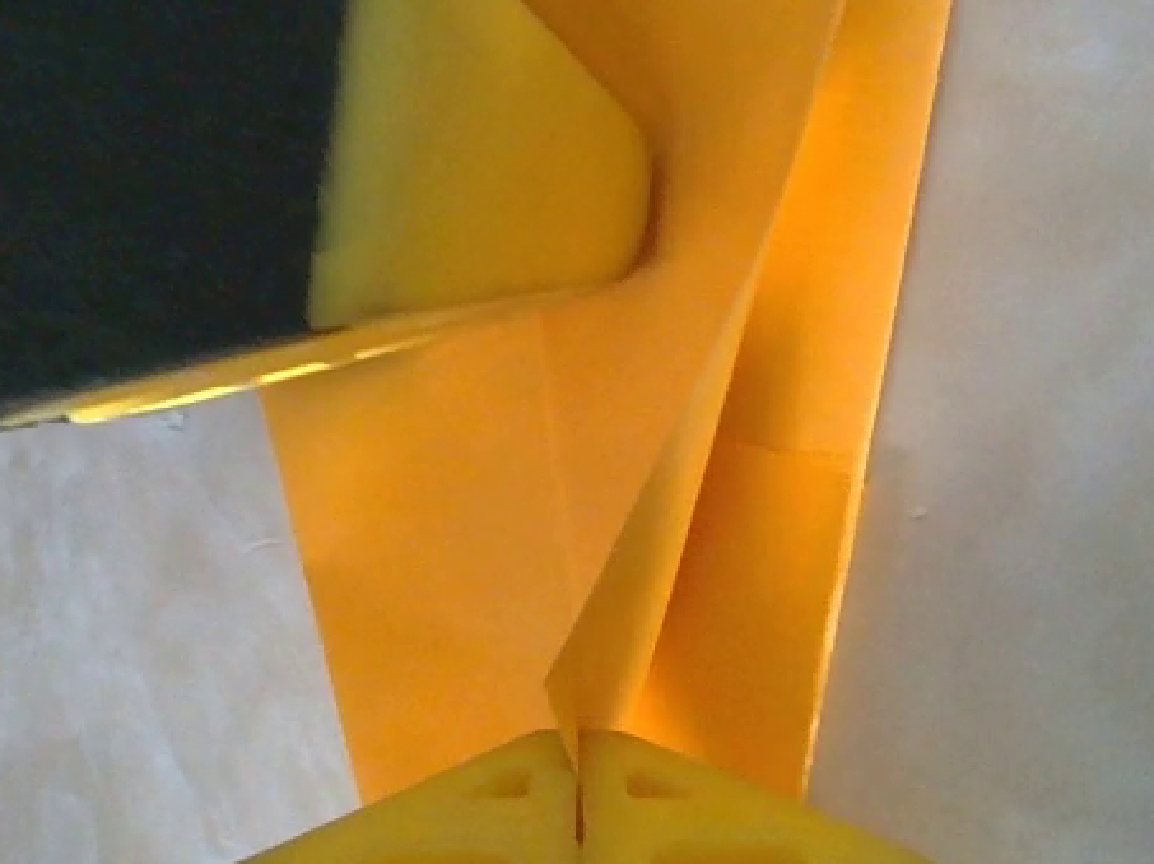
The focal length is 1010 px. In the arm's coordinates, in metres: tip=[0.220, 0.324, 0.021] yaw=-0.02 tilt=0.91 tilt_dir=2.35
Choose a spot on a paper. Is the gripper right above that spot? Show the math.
Paper: at (747, 296)
Where the gripper would land: (646, 768)
Offset right in the picture ≈ 0.015 m
Offset up in the picture ≈ 0.045 m
Picture right, in the arm's axes = (cos(yaw), sin(yaw)) = (cos(-0.02), sin(-0.02)) = (1.000, -0.020)
Picture up, in the arm's axes = (-sin(yaw), cos(yaw)) = (0.020, 1.000)
Move = offset right × picture right + offset up × picture up = 0.015 × (1.000, -0.020) + 0.045 × (0.020, 1.000) = (0.016, 0.045) m
New position = tip + move = (0.220, 0.324) + (0.016, 0.045) = (0.236, 0.369) m
Distance to move = √(0.016² + 0.045²) = 0.048 m
Lined up (within 0.02 m)? 0.048 ≥ 0.02, so no
